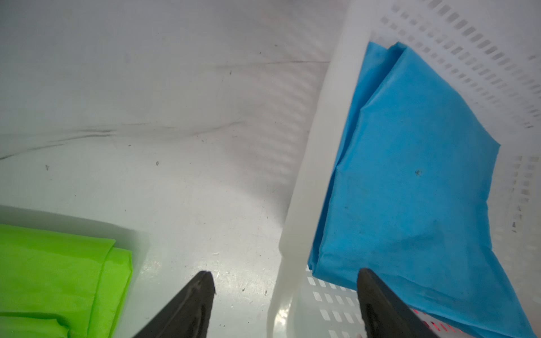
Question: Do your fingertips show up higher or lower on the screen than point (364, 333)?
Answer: higher

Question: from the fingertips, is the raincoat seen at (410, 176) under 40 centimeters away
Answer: yes

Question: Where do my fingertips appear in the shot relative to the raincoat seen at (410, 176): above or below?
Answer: below

